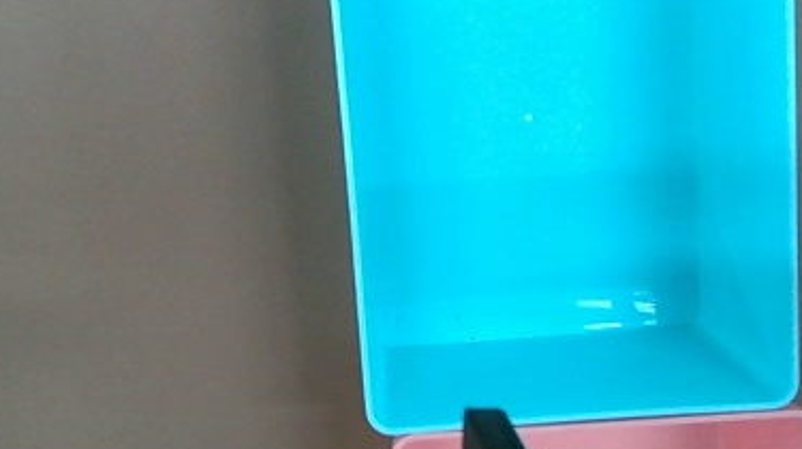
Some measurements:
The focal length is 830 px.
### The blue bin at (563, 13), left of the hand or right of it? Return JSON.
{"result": "right"}

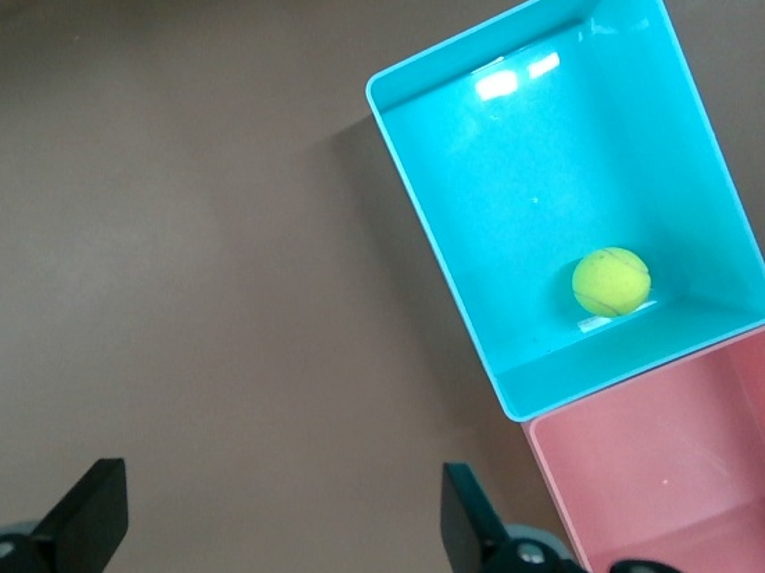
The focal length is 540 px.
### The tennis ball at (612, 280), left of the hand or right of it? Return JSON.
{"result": "right"}

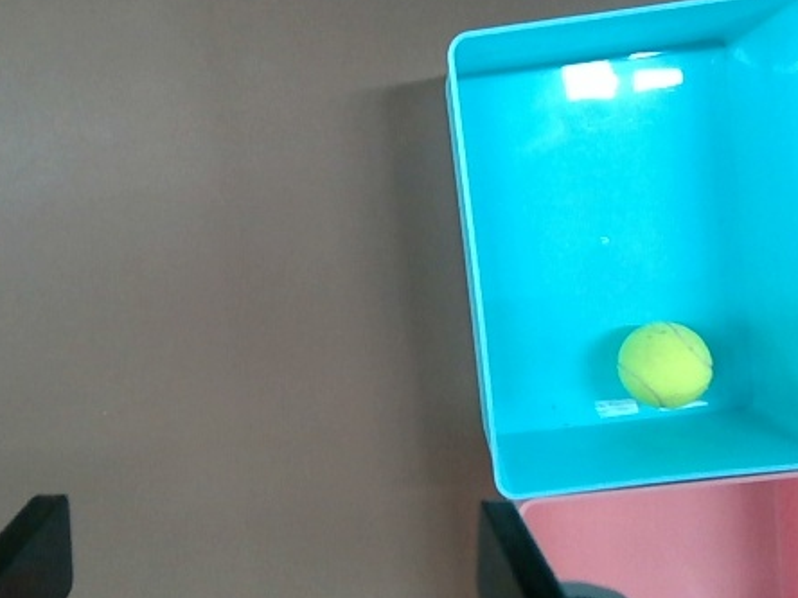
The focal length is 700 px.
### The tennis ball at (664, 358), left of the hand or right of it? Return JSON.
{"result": "right"}

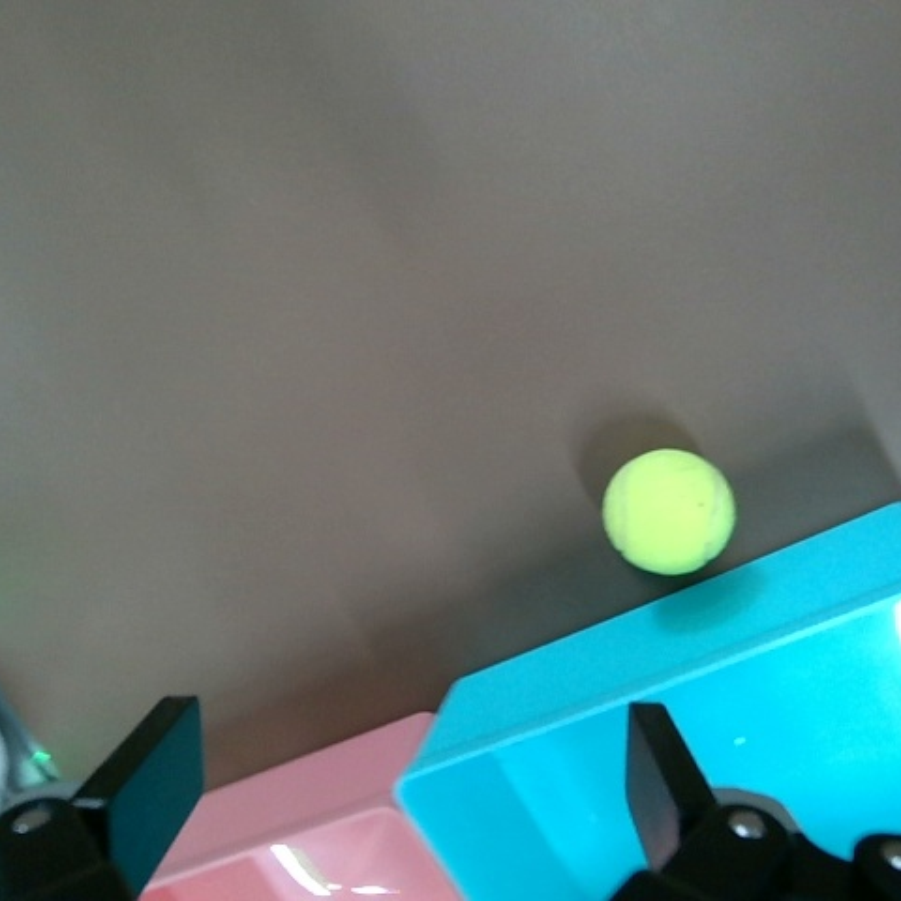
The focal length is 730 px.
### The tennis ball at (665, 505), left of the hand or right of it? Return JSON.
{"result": "right"}

